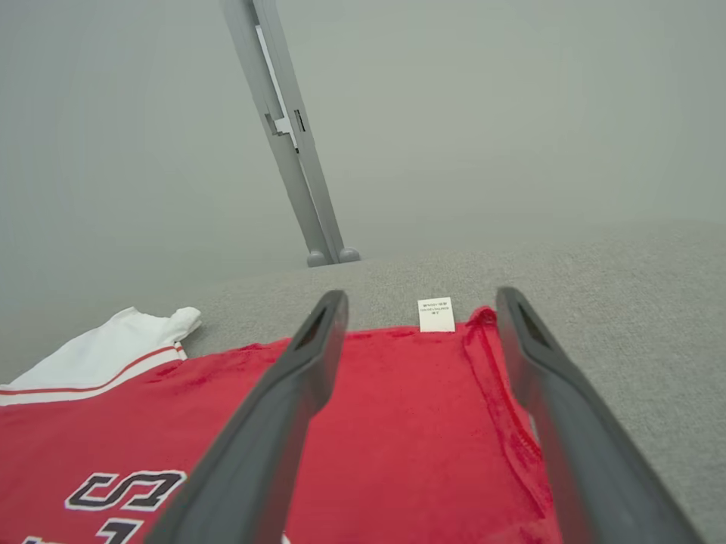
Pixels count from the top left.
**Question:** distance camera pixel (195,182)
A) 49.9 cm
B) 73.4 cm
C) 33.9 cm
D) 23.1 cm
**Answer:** B) 73.4 cm

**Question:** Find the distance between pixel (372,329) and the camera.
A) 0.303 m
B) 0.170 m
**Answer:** A) 0.303 m

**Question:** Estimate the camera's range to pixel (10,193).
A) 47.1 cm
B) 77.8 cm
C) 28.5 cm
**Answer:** B) 77.8 cm

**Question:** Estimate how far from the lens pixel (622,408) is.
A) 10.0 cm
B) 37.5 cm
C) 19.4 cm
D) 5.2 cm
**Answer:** C) 19.4 cm

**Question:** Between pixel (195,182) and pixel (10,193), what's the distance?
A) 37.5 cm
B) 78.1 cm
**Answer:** A) 37.5 cm

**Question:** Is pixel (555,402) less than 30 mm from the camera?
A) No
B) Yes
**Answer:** A) No

